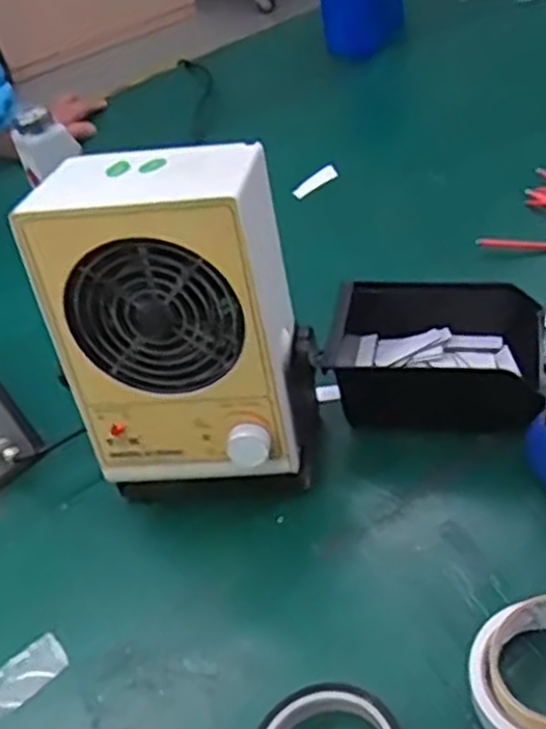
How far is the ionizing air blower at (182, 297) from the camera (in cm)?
57.4
